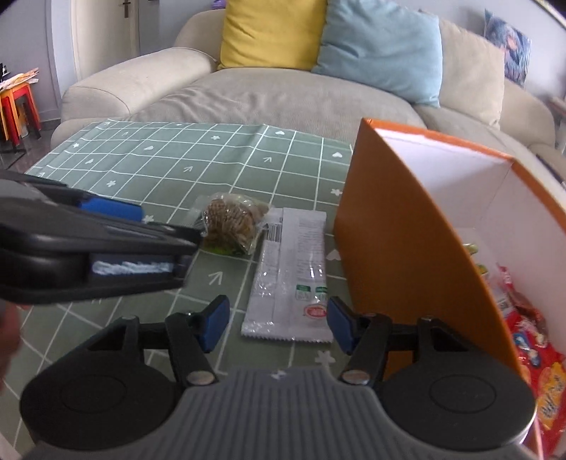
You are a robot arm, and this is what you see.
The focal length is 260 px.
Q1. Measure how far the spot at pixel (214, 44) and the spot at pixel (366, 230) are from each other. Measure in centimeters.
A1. 109.8 centimeters

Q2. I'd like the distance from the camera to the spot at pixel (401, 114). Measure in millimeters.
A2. 550 millimeters

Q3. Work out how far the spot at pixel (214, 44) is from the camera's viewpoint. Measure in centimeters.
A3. 85.5 centimeters

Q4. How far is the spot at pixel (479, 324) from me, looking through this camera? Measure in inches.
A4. 2.8 inches

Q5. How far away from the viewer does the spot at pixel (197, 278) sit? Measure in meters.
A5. 0.206 meters

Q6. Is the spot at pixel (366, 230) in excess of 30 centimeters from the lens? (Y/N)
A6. N

